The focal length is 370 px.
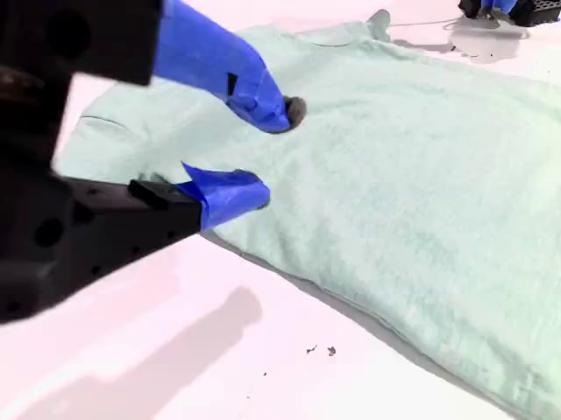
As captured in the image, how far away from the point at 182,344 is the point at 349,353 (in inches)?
2.28

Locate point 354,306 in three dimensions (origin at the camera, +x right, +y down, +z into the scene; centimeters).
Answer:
(2.1, 4.5, 14.7)

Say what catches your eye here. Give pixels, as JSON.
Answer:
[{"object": "tshirt", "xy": [420, 175]}]

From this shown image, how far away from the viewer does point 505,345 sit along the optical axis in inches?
5.38

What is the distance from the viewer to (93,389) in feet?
0.402

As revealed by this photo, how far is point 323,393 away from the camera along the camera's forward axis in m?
0.123

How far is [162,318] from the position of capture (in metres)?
0.139

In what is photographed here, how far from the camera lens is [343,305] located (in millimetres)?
145

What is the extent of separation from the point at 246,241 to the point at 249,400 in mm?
67

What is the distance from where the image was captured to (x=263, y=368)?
128mm

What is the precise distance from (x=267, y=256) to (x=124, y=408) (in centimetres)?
7.3

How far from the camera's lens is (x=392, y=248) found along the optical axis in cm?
16.9

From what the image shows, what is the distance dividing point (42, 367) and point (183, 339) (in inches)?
1.75

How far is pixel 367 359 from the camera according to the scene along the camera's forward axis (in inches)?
5.15

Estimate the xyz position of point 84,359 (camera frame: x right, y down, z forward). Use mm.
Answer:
(-72, 58, 129)
